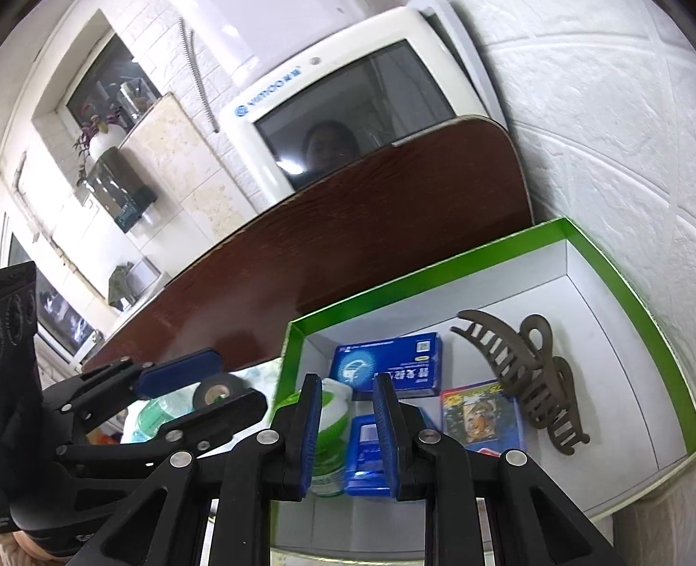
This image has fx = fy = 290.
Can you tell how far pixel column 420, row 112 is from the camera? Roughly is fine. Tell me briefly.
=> That's 21 centimetres.
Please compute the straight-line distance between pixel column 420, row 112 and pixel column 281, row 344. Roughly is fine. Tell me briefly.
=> Estimated: 27 centimetres.
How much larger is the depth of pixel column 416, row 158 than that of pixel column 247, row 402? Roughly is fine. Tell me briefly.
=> Around 7 centimetres, I think.
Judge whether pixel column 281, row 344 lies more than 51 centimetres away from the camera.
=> no
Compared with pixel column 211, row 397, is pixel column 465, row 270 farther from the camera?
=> no
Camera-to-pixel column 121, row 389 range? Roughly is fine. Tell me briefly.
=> Roughly 12 centimetres.
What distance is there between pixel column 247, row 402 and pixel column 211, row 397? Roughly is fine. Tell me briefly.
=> 25 centimetres
